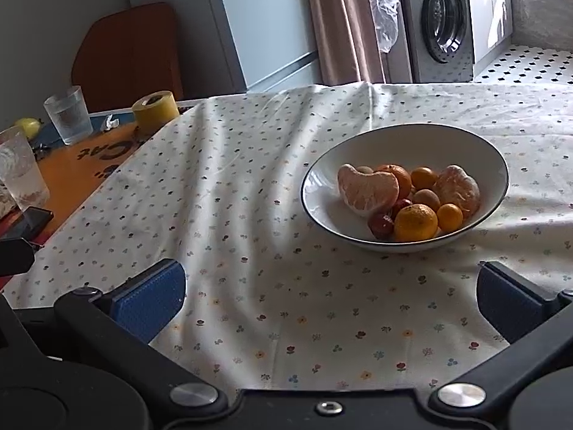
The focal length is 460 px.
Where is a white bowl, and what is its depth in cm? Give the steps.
Position in the image: (490, 172)
Endpoints: (302, 204), (508, 173)
Apparent span = sqrt((508 - 302)^2 + (204 - 173)^2) = 208 px
Physical span: about 20.5 cm
Depth = focal length * physical span / apparent span = 460 * 20.5 / 208 = 45.3 cm
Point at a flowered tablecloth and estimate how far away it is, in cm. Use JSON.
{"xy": [255, 215], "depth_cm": 49.9}
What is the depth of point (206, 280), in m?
0.425
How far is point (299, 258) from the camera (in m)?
0.430
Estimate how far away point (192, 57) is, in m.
1.374
